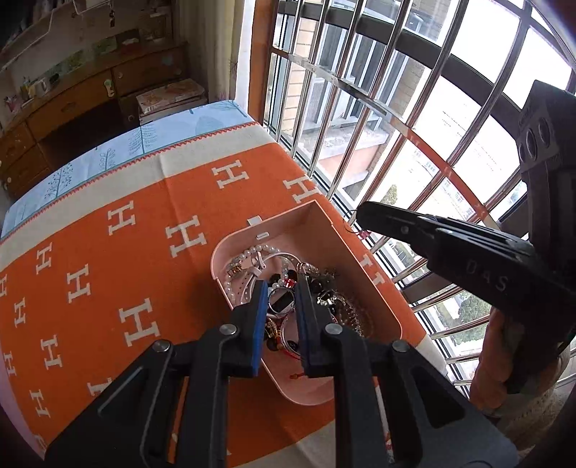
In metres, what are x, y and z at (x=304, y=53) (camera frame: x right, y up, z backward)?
(0.075, 0.573, -0.567)

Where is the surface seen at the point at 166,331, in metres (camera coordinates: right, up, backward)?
(-0.121, -0.110, -0.190)

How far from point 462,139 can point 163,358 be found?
1.617ft

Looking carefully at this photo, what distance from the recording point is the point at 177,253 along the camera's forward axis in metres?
0.239

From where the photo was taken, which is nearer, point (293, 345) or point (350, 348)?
point (350, 348)

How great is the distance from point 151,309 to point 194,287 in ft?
0.191

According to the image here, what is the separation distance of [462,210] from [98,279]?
24.98 inches

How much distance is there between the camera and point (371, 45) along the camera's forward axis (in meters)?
0.381

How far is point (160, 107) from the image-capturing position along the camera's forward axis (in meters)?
0.598

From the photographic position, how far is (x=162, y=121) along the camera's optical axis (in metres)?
0.381

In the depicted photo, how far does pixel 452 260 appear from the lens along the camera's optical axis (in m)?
0.061

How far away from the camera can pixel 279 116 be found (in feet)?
2.743

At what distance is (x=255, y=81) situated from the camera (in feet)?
2.403

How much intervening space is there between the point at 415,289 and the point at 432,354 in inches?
16.68

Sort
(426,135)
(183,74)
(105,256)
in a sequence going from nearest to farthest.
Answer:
(105,256) < (426,135) < (183,74)

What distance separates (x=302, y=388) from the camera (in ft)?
0.579

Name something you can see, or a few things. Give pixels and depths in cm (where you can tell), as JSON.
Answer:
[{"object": "thin hoop earring", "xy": [281, 301]}, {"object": "orange blanket", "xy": [108, 273], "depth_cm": 20.7}, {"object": "pink jewelry box", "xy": [363, 277], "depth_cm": 21.0}, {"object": "barred window", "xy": [414, 108]}]
